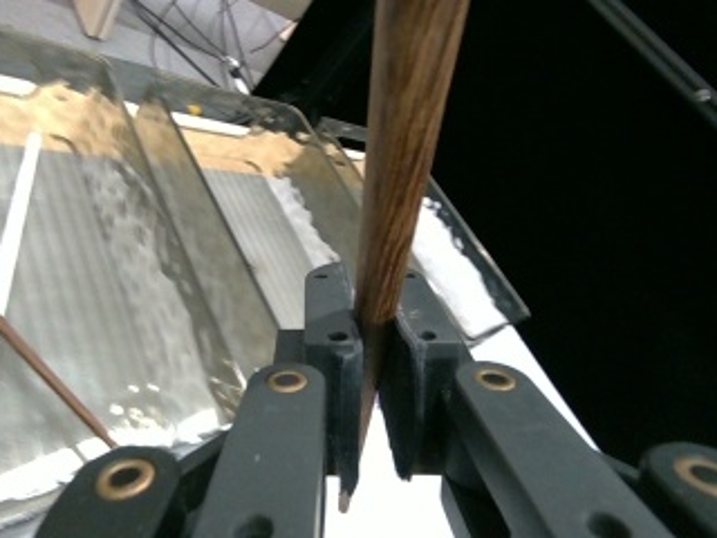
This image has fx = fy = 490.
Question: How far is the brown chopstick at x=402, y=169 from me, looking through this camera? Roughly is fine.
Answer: 66 mm

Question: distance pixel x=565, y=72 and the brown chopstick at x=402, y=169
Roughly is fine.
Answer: 1278 mm

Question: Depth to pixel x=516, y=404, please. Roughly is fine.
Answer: 66 mm

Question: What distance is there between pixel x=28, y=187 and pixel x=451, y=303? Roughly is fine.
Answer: 438 mm

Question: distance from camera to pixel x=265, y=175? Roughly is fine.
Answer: 489 mm

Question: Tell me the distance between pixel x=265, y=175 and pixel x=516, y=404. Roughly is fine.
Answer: 453 mm

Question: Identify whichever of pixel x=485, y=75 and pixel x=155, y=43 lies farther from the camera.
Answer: pixel x=155, y=43

